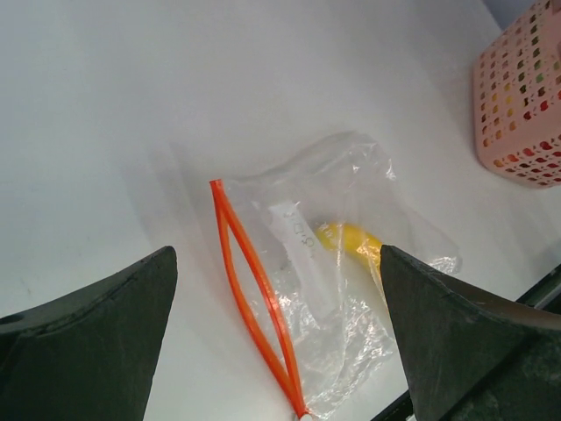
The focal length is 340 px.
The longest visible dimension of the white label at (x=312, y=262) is 11.5 centimetres.
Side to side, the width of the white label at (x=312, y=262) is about 3.6 centimetres.
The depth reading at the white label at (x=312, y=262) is 33.5 centimetres.
